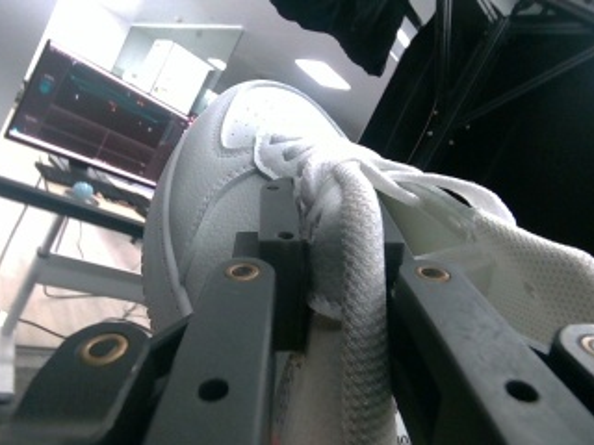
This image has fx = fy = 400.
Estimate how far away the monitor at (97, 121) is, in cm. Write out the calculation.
Physical size ~ 34.0 cm
Opposite edges: (77, 162), (118, 81)
Size in the image = sqrt((118 - 77)**2 + (162 - 81)**2) = 91 px
Depth = focal length * physical size / size in the image = 400 * 34.0 / 91 = 149.5 cm
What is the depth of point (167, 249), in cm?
15.5
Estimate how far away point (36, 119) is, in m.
1.35
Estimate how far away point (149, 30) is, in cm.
396.8
